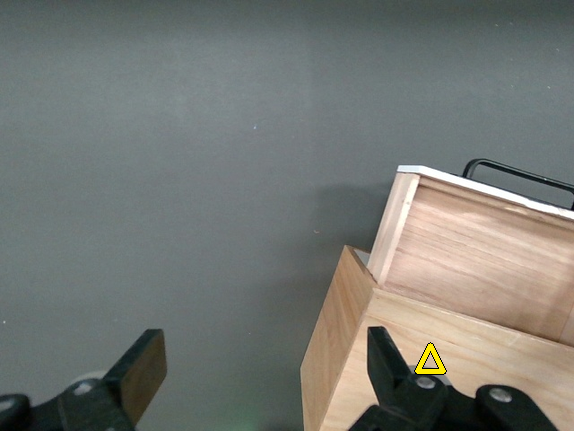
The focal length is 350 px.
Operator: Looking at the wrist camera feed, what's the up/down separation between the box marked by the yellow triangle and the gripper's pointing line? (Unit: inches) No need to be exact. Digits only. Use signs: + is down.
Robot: 5
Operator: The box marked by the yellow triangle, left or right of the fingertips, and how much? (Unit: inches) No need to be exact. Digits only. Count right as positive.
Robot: 7
